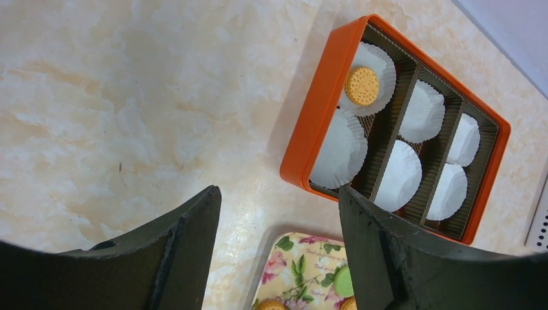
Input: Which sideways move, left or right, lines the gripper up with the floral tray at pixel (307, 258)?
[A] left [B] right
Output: B
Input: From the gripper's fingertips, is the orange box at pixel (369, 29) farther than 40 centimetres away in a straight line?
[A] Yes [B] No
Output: B
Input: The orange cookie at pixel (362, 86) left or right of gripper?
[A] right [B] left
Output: A
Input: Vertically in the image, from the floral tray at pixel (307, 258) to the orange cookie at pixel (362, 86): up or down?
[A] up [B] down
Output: A
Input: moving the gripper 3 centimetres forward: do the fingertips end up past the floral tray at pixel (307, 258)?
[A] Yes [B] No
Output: B
